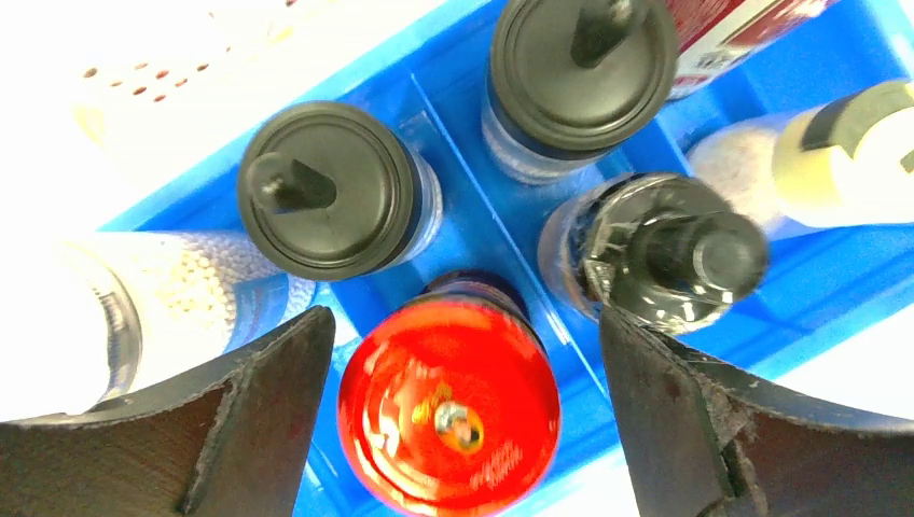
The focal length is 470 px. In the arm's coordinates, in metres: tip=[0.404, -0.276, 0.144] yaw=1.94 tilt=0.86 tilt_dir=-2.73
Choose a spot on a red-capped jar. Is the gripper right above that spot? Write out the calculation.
Red-capped jar: at (448, 417)
Going straight down, the gripper lands at: (464, 319)
Gap right in the image: about -0.003 m
Gap up in the image: about -0.025 m
Image right, in the arm's axes = (cos(yaw), sin(yaw)) = (cos(1.94), sin(1.94)) = (-0.361, 0.933)
Image up, in the arm's axes = (-sin(yaw), cos(yaw)) = (-0.933, -0.361)
Move = gap right * image right + gap up * image up = -0.003 * (-0.361, 0.933) + (-0.025) * (-0.933, -0.361) = (0.024, 0.006) m
New position = tip + move = (0.404, -0.276) + (0.024, 0.006) = (0.428, -0.270) m
Length of the move = sqrt(0.024^2 + 0.006^2) = 0.025 m
Lined up (within 0.02 m)? 0.025 >= 0.02, so no
